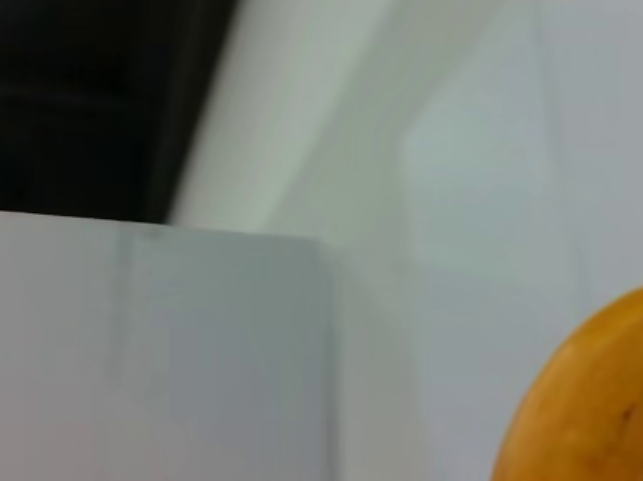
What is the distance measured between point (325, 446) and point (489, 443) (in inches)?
21.46

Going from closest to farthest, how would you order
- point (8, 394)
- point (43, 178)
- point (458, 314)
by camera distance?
point (458, 314), point (8, 394), point (43, 178)

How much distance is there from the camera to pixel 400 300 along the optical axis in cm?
119.8

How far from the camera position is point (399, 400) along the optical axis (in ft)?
3.86

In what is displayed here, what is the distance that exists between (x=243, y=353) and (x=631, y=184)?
2.868ft

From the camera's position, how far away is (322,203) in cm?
157.9

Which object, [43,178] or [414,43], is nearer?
[414,43]

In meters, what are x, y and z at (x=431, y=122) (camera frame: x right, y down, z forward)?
(0.141, -0.151, 1.131)

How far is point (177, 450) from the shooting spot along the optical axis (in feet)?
4.54

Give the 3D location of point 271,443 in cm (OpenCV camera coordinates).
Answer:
(-7.8, 32.0, 142.0)

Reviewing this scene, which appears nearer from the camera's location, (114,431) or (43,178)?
(114,431)

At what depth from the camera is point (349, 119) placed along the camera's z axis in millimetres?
1465

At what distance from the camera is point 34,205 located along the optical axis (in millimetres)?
4069

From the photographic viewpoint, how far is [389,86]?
1.29 meters

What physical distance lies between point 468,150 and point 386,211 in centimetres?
27.5

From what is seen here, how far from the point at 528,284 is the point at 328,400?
0.66 meters

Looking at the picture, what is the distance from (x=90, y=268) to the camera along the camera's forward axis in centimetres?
146.9
